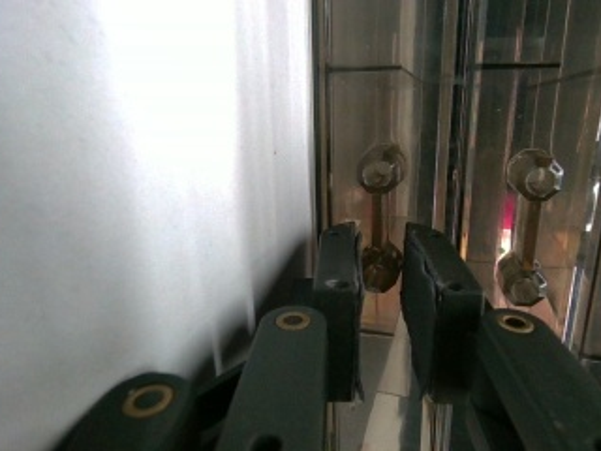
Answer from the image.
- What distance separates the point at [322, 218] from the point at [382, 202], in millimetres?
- Roughly 16 millimetres in a straight line.
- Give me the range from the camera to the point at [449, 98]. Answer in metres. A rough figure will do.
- Looks like 0.08 metres.
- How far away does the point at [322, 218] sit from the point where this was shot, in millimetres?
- Depth: 96 millimetres.
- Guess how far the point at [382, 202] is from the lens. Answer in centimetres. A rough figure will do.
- Maybe 9 centimetres.
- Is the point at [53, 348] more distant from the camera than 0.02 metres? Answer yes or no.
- Yes
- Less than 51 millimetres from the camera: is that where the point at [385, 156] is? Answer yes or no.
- No
